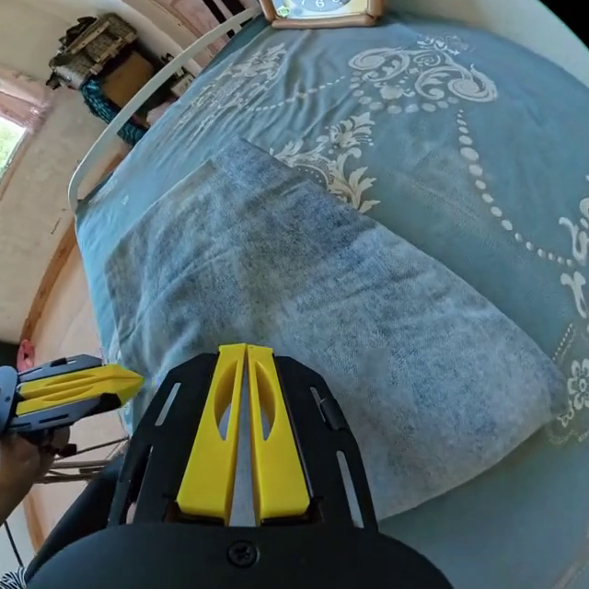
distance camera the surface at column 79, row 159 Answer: 1.976 m.
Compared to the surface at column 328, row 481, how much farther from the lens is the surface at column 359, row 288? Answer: 0.148 m.
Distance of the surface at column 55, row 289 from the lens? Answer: 2.269 m.
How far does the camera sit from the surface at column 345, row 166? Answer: 0.298 m.
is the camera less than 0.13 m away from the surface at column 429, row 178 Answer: No.
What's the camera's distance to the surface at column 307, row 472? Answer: 0.060 m.
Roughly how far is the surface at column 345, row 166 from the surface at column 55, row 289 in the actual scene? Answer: 3.494 m.
